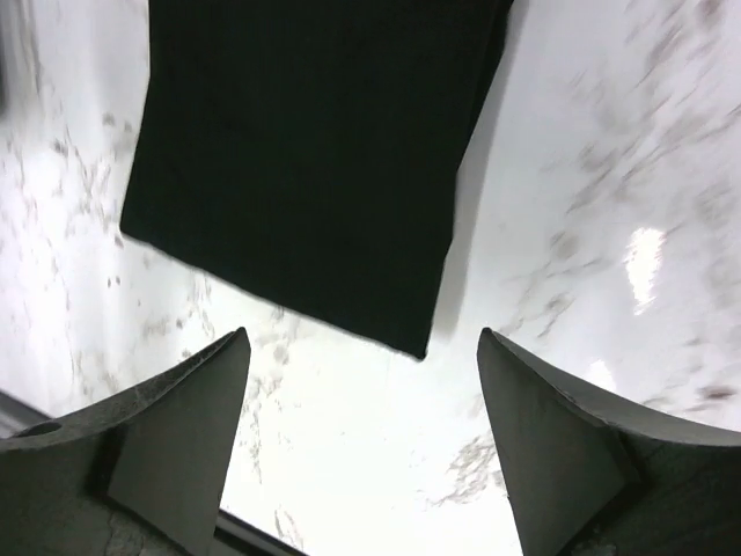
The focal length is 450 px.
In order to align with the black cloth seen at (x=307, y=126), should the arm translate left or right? left
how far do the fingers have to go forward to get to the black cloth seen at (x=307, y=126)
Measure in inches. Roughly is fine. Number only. 6
